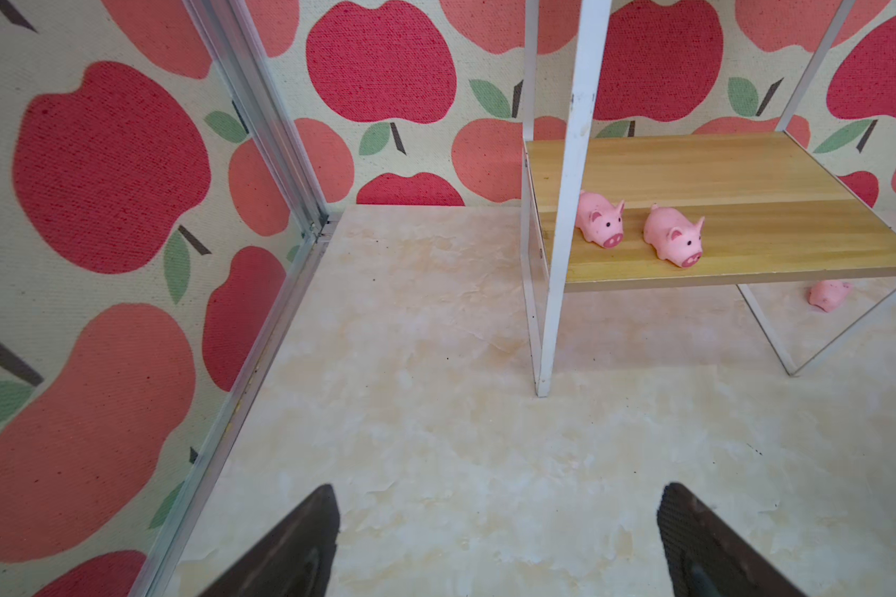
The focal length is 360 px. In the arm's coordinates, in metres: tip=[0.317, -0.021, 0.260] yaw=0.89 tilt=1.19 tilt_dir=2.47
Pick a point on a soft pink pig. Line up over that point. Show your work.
Soft pink pig: pixel (669, 232)
Where the gripper would land: (506, 588)
Error right in the picture ~ 0.125 m
Error up in the picture ~ 0.178 m
Picture right, in the arm's axes = (cos(yaw), sin(yaw)) = (cos(0.89), sin(0.89)) = (0.629, 0.777)
Picture up, in the arm's axes = (-sin(yaw), cos(yaw)) = (-0.777, 0.629)
Move = error right * picture right + error up * picture up = 0.125 * (0.629, 0.777) + 0.178 * (-0.777, 0.629) = (-0.060, 0.209) m
New position = tip + move = (0.317, -0.021) + (-0.060, 0.209) = (0.257, 0.188) m
Distance to move = sqrt((-0.060)**2 + 0.209**2) = 0.217 m
Lined up before the move (within 0.02 m)? 0.217 >= 0.02, so no
